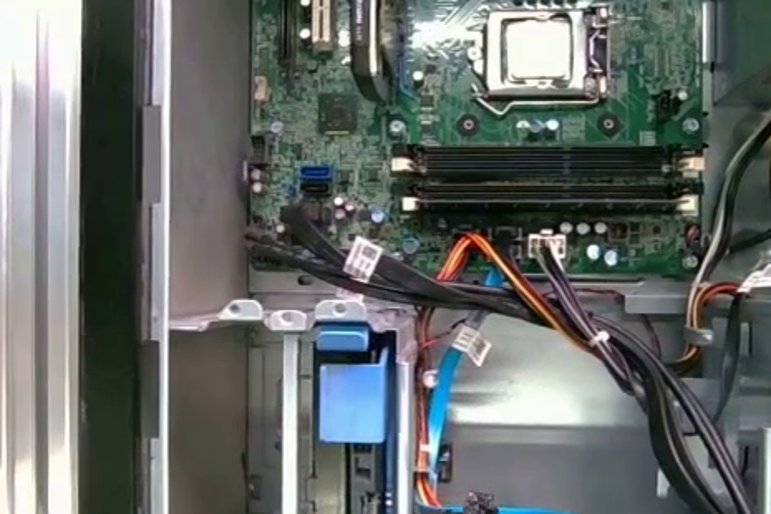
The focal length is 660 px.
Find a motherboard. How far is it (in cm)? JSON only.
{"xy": [480, 57], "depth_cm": 35.3}
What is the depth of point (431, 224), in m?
0.355
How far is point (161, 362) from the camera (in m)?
0.212
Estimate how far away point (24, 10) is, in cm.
39.1
